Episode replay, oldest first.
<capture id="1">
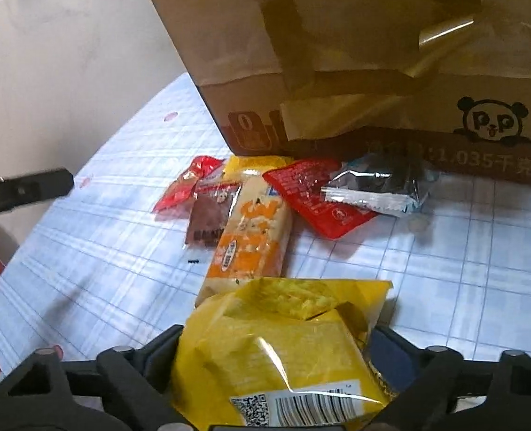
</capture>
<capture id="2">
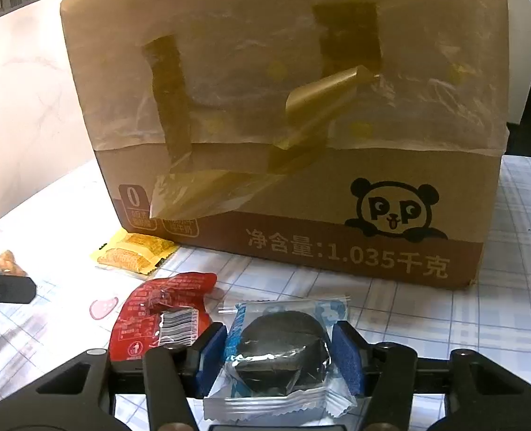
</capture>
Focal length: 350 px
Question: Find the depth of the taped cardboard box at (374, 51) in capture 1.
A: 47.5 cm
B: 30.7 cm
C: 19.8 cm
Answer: C

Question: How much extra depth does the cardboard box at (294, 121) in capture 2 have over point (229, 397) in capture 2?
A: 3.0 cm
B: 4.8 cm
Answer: A

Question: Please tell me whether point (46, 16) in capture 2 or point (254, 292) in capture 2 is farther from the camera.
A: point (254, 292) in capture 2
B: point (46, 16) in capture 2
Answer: B

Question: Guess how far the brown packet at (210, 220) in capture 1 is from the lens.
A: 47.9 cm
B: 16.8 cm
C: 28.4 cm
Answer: C

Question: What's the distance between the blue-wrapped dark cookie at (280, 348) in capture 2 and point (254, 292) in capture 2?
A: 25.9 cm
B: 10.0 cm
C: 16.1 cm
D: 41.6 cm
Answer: B

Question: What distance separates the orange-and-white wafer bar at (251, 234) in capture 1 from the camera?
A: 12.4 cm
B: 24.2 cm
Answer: B

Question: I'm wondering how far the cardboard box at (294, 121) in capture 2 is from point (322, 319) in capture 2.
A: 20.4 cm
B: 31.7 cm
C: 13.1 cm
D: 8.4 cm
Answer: D

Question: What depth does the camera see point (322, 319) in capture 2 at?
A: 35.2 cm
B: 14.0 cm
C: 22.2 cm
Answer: B

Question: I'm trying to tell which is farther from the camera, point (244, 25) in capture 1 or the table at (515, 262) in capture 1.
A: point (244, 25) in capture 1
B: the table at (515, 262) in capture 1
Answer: A

